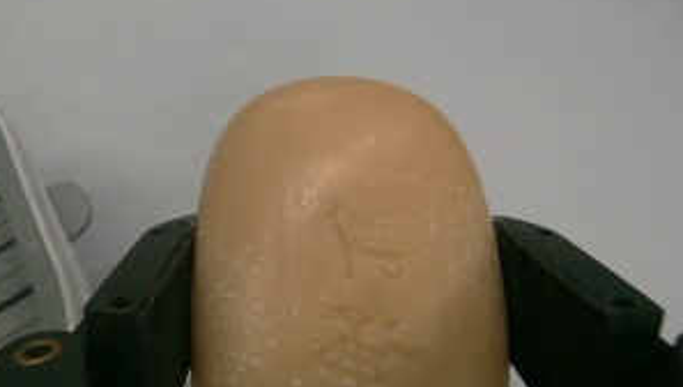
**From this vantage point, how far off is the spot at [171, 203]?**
Approximately 7.5 in.

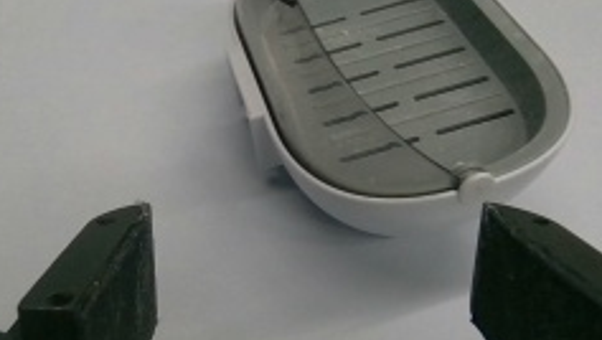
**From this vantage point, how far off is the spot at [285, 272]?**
Approximately 6.7 in.

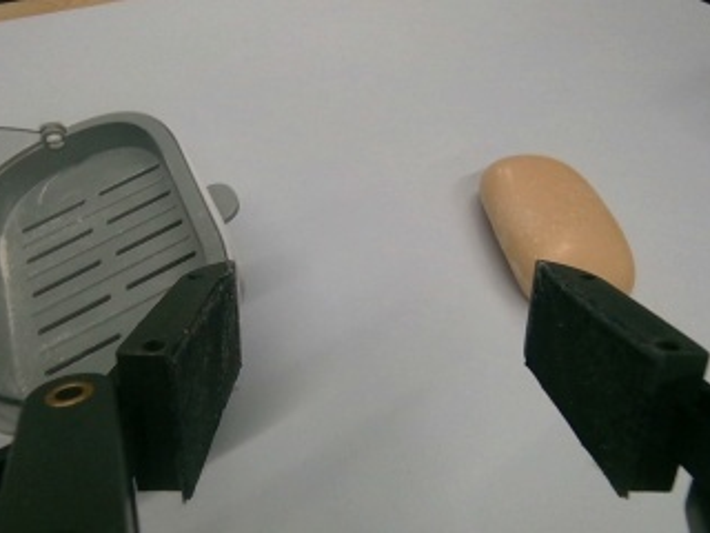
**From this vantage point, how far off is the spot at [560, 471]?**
Approximately 6.8 in.

